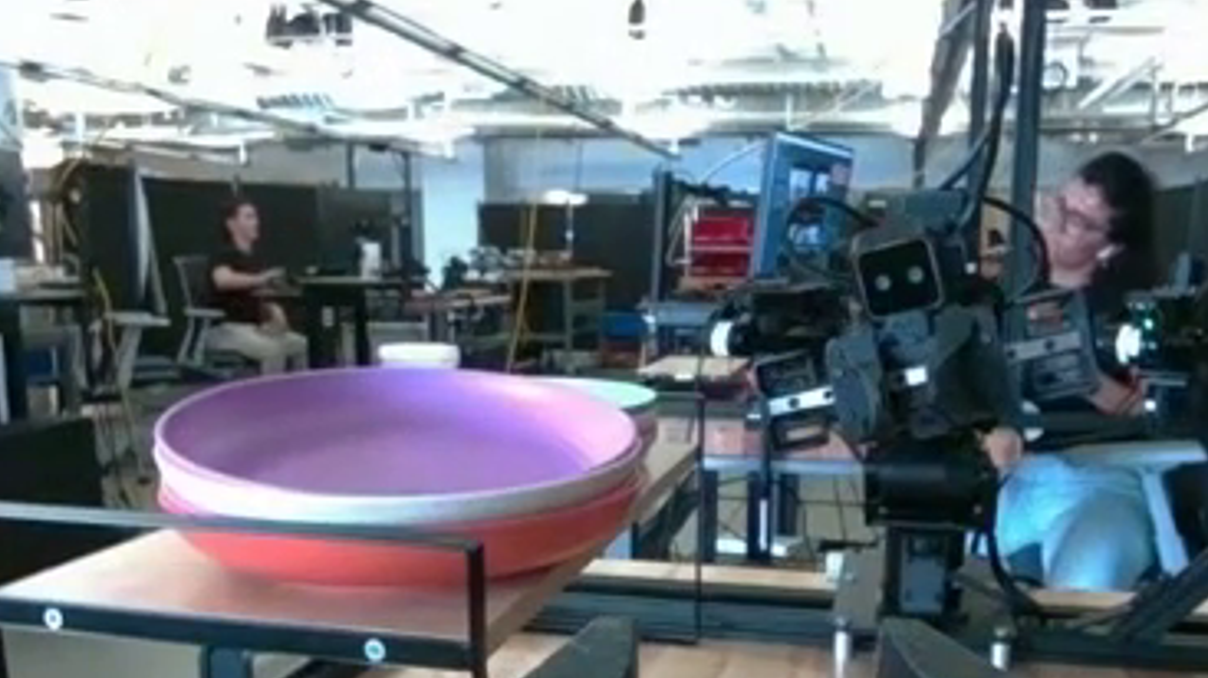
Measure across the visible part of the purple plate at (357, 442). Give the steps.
True size: about 18.4 cm
Edges: (156, 445), (640, 445)
Size in pixels = 640 - 156 = 484 px
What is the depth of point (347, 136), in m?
4.810
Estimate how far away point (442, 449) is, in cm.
48.7
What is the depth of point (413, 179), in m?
4.958
